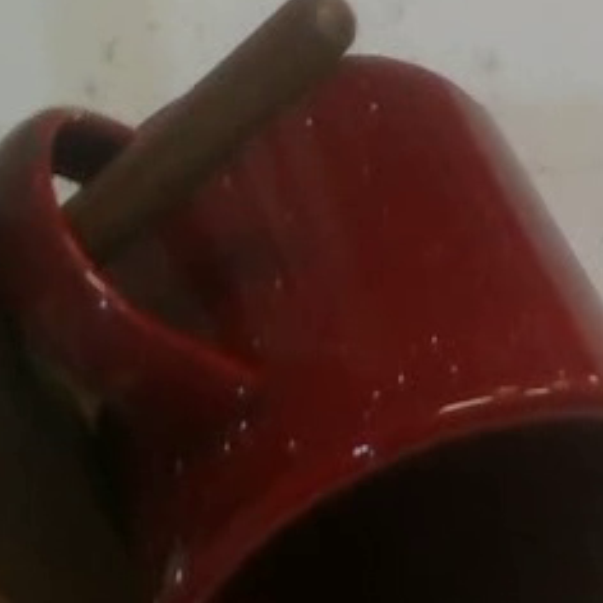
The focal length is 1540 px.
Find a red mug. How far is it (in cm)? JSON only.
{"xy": [381, 427], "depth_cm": 20.9}
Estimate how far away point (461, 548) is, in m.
0.298
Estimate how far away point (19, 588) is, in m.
0.252
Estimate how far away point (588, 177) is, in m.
0.393
